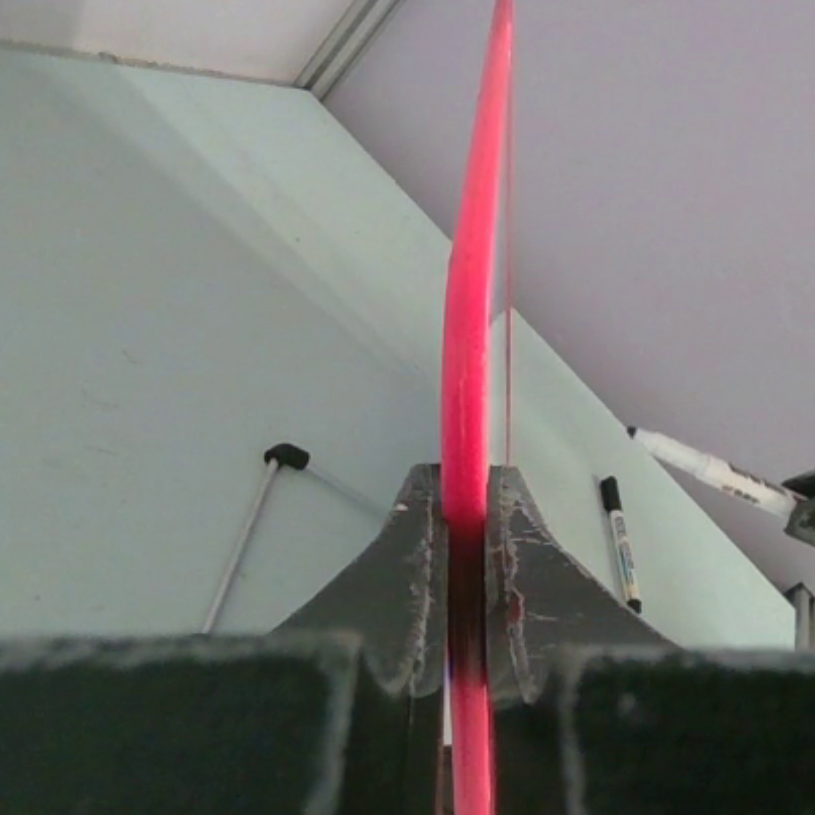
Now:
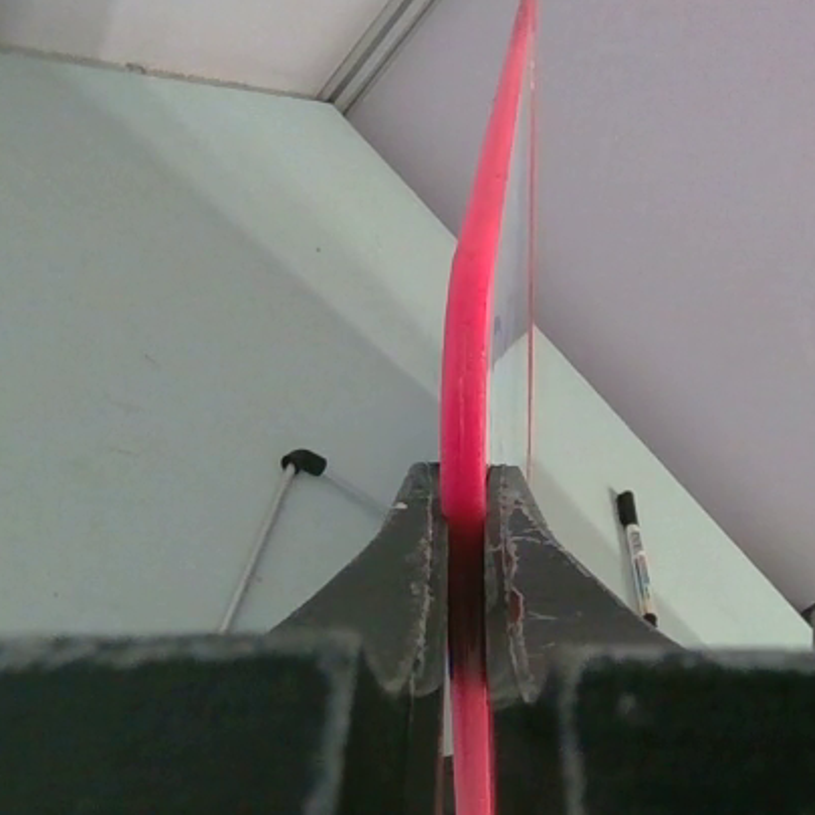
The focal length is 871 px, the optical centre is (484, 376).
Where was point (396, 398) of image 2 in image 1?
[379, 390]
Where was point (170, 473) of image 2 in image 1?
[151, 470]
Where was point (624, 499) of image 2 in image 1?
[607, 485]
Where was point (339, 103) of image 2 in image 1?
[317, 90]
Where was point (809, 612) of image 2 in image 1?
[792, 592]
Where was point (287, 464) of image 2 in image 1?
[270, 459]
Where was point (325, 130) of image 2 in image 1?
[303, 118]
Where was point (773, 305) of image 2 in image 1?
[754, 290]
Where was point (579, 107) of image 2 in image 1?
[559, 94]
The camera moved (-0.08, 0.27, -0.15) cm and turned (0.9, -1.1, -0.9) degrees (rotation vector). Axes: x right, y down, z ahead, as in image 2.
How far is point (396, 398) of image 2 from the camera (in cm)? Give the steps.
Match in image 1: (379, 390)
Lens distortion: small
Corrected for the turn = (379, 390) rotated by (-0.9, 1.1, 0.9) degrees = (396, 402)
Disparity in y = 402 - 398 = 4 px, too small to triangulate
Estimated depth ~ 58.3 cm
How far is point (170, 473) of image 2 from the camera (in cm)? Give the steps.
Match in image 1: (151, 470)
Lens distortion: small
Corrected for the turn = (151, 470) rotated by (-0.9, 1.1, 0.9) degrees = (168, 478)
Disparity in y = 478 - 473 = 5 px, too small to triangulate
Estimated depth ~ 39.6 cm
